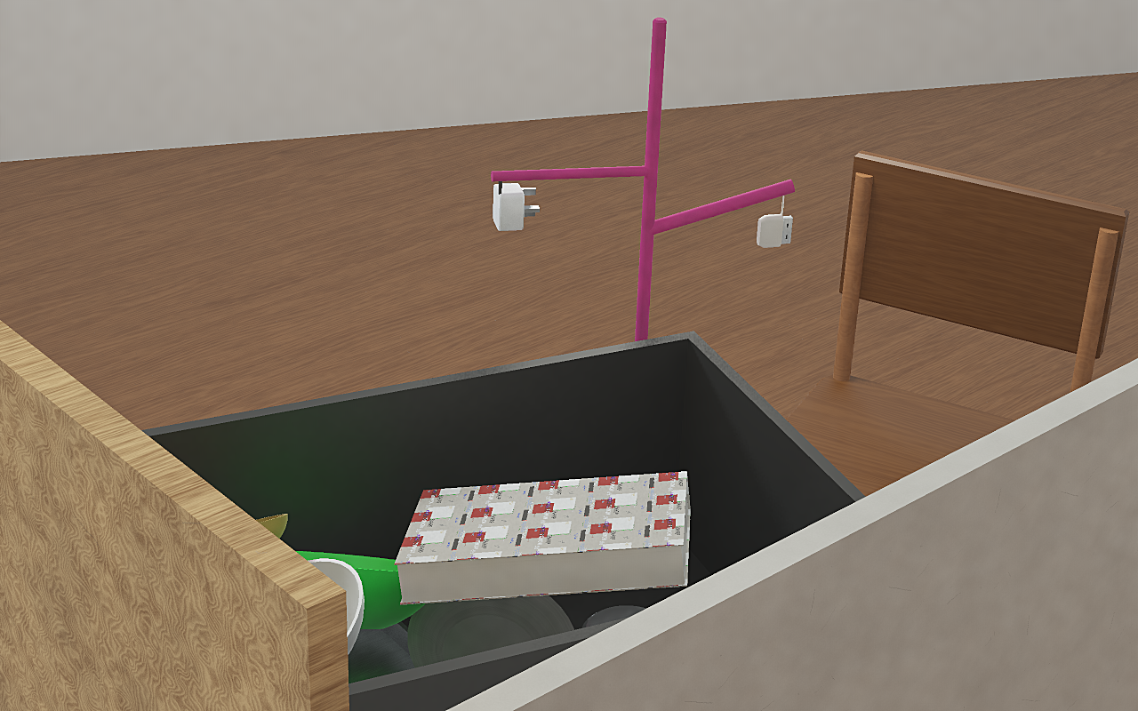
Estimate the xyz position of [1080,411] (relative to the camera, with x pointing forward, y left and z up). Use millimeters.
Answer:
(1185, -317, -34)

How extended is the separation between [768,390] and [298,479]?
2427mm

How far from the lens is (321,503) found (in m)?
1.710

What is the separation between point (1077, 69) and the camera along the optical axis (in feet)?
18.968

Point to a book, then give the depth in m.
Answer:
(547, 539), 1.521 m

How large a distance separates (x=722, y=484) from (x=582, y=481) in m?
0.197

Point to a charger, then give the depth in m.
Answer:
[512, 206], 1.806 m

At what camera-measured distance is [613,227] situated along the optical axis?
185.92 inches

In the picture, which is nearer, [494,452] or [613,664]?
[613,664]

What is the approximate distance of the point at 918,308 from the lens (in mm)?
3009

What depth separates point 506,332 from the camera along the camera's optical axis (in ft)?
13.821

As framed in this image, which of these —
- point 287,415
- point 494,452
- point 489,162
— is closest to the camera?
point 287,415

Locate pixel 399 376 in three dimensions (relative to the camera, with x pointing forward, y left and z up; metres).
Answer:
(4.024, 0.356, -0.044)

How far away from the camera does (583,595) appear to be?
5.896 feet

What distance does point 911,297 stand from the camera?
9.863 feet

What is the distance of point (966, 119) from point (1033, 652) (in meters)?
4.350

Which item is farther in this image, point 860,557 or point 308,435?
point 308,435

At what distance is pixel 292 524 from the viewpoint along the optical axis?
67.22 inches

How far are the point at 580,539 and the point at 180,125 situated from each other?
3755mm
